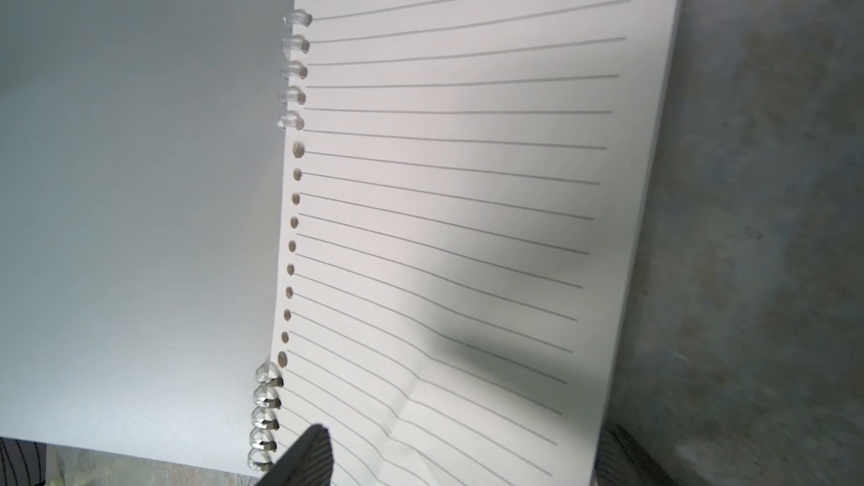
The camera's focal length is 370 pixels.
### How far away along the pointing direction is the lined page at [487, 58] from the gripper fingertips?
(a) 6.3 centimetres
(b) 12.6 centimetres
(a) 6.3 centimetres

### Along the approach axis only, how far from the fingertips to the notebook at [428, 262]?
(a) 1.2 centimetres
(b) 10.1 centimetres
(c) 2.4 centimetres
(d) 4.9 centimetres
(d) 4.9 centimetres

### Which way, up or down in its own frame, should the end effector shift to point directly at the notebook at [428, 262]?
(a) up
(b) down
(a) up

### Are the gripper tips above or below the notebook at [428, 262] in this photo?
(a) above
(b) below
(b) below

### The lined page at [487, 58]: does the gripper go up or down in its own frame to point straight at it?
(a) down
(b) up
(b) up

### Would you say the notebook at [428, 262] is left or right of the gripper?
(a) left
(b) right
(a) left

